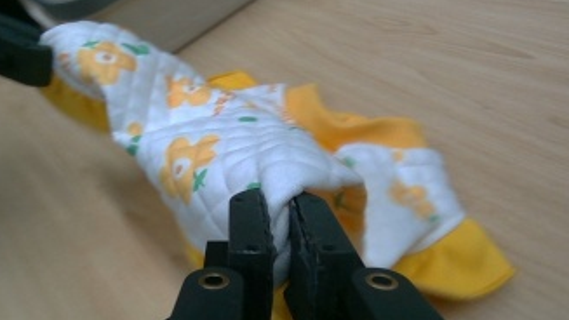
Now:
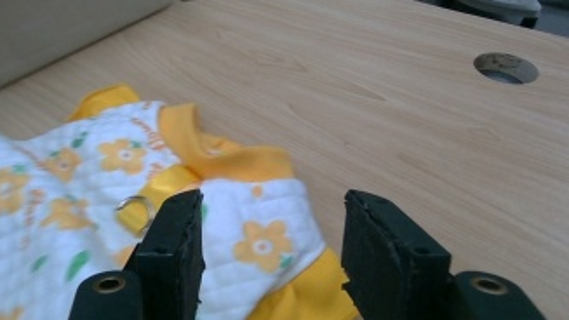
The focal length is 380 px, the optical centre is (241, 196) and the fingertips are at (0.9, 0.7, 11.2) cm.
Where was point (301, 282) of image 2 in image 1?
[446, 245]
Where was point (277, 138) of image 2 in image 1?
[409, 106]
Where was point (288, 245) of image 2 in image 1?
[429, 208]
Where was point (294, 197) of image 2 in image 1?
[432, 166]
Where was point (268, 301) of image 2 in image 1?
[417, 259]
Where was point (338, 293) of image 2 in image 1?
[485, 257]
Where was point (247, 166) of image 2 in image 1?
[380, 135]
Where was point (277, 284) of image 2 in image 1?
[422, 244]
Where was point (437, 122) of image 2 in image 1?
out of view
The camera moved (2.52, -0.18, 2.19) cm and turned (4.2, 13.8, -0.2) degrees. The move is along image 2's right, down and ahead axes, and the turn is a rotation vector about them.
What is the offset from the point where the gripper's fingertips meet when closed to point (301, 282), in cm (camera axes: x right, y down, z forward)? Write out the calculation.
Same point in image 1: (446, 245)
Lens distortion: small
With the camera's turn undone = (446, 245) rotated by (-4.2, -13.8, 0.2) degrees = (341, 268)
Parallax in x = 341 - 301 = 40 px
Pixels from centre = 341 - 241 = 100 px
Depth = (focal length * move right - pixels from centre * move ahead) / parallax = (380 * 2.52 - 100 * 2.19) / 40 = (957.6 - 219) / 40 = 738.6 / 40 = 18.5 cm
Right of the camera = (x - centre x) * depth / focal length = (301 - 241) * 18.5 / 380 = 2.9 cm
Down from the camera = (y - centre y) * depth / focal length = (282 - 196) * 18.5 / 380 = 4.2 cm
Offset = (right, down, depth) - fingertips = (2.9, 4.2, 18.5) - (0.9, 0.7, 11.2) = (2.0, 3.5, 7.3) cm
Between the fingers? no
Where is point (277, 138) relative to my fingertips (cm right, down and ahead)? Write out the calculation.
Same point in image 1: (409, 106)
Lens distortion: small
With the camera's turn undone = (409, 106) rotated by (-4.2, -13.8, 0.2) degrees = (307, 141)
Parallax in x = 307 - 277 = 30 px
Pixels from centre = 307 - 241 = 66 px
Depth = (focal length * move right - pixels from centre * move ahead) / parallax = (380 * 2.52 - 66 * 2.19) / 30 = (957.6 - 144.54) / 30 = 813.06 / 30 = 27.1 cm
Right of the camera = (x - centre x) * depth / focal length = (277 - 241) * 27.1 / 380 = 2.6 cm
Down from the camera = (y - centre y) * depth / focal length = (138 - 196) * 27.1 / 380 = -4.1 cm
Offset = (right, down, depth) - fingertips = (2.6, -4.1, 27.1) - (0.9, 0.7, 11.2) = (1.7, -4.8, 15.9) cm
Between the fingers? no
